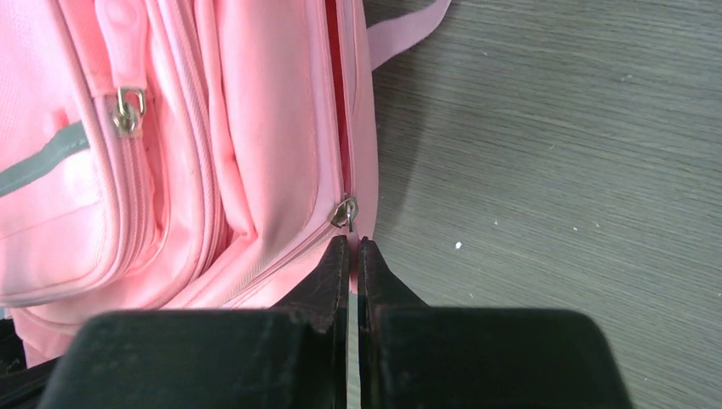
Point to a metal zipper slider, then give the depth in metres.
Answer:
(345, 212), 0.138 metres

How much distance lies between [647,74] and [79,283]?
0.284 metres

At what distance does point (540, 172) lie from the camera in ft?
0.715

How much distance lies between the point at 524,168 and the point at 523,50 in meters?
0.067

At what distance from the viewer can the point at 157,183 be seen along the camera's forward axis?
142 mm

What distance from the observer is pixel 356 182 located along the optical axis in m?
0.138

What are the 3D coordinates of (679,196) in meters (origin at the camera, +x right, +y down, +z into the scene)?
(0.169, -0.005, 0.195)

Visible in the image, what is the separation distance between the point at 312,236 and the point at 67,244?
0.348ft

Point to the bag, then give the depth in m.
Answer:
[256, 128], 0.125 m

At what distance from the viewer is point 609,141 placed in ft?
0.658

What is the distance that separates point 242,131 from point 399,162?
0.460 feet

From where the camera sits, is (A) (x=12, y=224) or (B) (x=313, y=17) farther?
(A) (x=12, y=224)

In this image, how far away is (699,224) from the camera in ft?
0.642

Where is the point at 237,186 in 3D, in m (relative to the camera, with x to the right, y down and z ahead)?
(-0.046, -0.007, 0.134)

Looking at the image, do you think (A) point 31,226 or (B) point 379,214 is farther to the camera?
(B) point 379,214

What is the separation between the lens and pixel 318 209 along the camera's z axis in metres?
0.138

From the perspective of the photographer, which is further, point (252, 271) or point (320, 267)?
point (252, 271)

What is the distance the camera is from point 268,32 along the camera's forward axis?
122mm

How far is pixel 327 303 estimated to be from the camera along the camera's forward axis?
0.269ft
